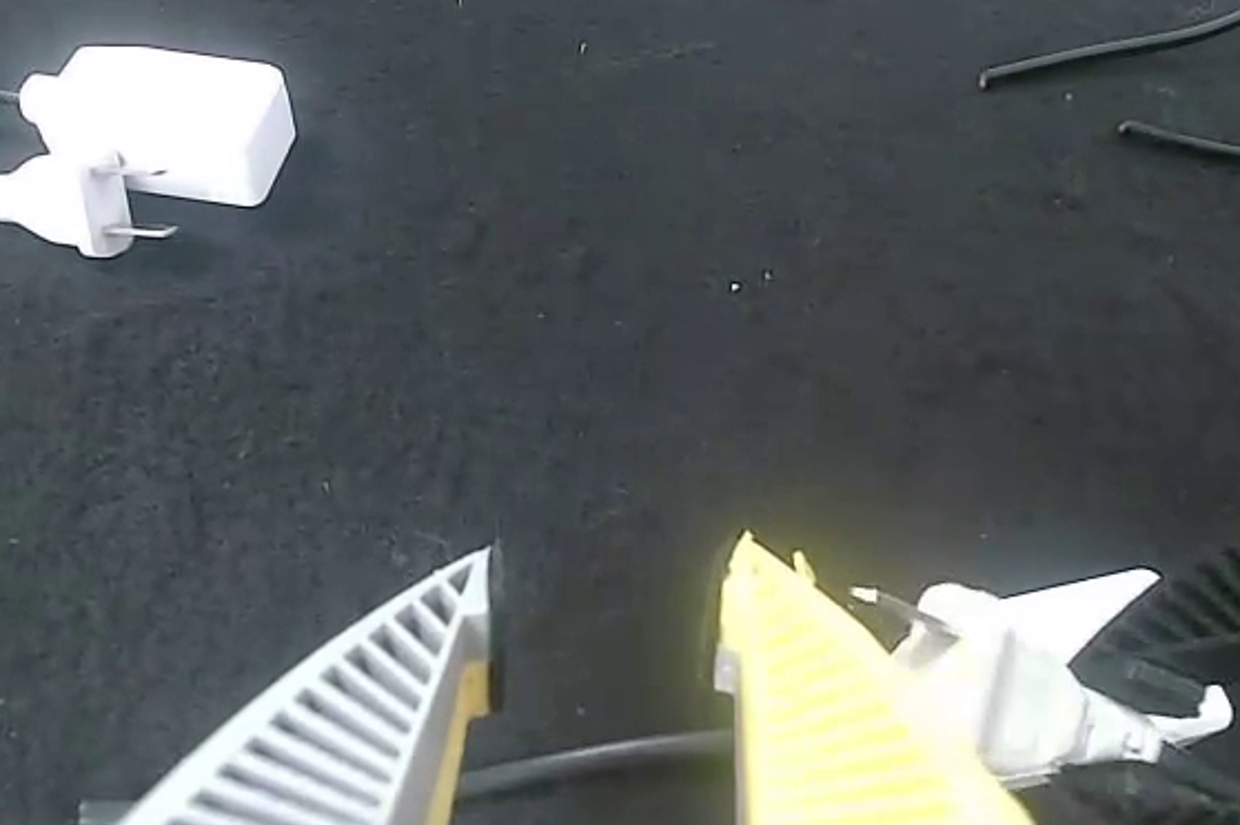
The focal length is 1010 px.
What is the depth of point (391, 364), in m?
0.21
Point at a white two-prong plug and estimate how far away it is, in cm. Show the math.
Pixel: (72, 202)
Endpoints: (56, 243), (59, 157)
Size in pixels = √((59 − 56)² + (243 − 157)²) = 86 px
True size ≈ 1.9 cm
Depth = focal length × true size / size in pixels = 1010 × 1.9 / 86 = 22.3 cm
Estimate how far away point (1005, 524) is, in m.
0.20
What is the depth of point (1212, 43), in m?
0.29
